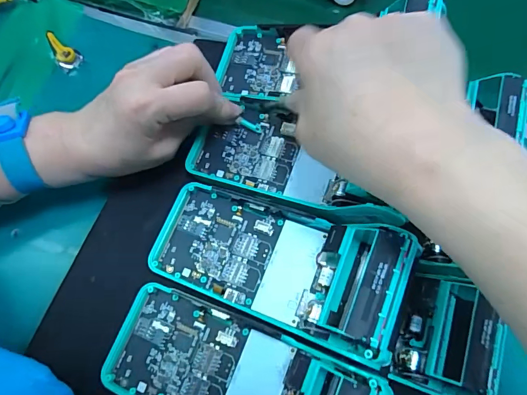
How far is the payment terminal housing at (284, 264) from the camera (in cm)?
27.0
